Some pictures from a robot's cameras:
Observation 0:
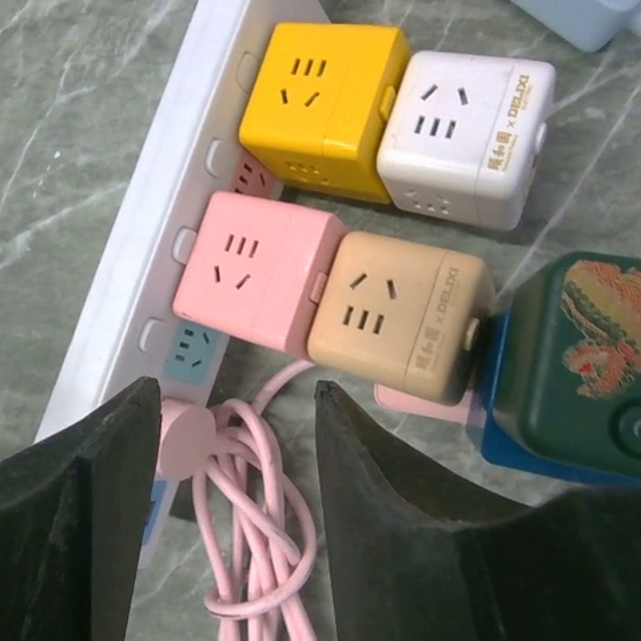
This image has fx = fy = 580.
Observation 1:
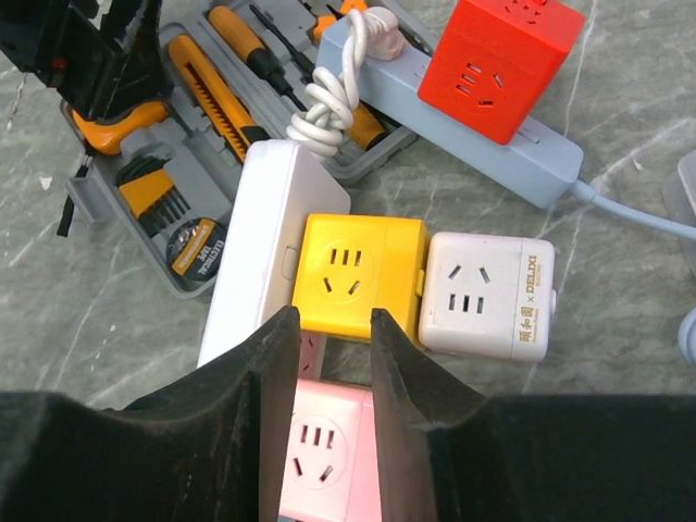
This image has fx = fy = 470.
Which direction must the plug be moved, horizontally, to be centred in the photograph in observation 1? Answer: Left
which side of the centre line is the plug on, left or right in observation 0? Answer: Right
